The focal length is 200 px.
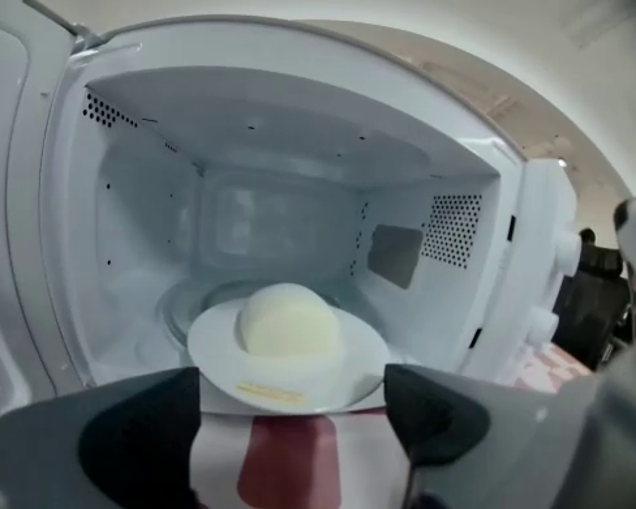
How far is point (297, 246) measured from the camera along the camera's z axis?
371mm

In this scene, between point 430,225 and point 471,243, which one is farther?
point 430,225

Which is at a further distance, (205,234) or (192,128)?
(205,234)

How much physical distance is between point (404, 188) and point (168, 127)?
280 millimetres

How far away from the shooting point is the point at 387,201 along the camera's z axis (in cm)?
29.5

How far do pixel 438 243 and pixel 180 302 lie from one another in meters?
0.288

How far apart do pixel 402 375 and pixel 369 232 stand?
0.278m

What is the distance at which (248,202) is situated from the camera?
333 millimetres

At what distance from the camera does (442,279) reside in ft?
0.601

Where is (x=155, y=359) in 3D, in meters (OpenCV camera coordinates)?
(-0.120, 0.078, 0.106)

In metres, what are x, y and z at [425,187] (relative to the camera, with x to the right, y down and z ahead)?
(0.127, -0.080, 0.218)

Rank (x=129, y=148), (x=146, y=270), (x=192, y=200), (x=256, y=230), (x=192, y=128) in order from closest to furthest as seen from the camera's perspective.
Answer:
(x=129, y=148), (x=192, y=128), (x=146, y=270), (x=192, y=200), (x=256, y=230)

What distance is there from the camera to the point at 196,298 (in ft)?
0.668

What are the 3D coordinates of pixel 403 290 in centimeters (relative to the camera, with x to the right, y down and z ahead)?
(10.7, 4.3, 23.6)

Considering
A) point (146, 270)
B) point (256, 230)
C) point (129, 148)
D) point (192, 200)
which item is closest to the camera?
point (129, 148)

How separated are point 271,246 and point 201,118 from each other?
24.9cm

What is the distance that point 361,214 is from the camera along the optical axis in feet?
1.204

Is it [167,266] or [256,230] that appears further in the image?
[256,230]

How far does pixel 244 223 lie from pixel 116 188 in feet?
0.732

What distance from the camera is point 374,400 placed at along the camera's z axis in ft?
0.469

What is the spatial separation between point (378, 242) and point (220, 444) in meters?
0.311

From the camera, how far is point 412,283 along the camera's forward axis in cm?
22.3

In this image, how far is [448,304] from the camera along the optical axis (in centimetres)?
17.0
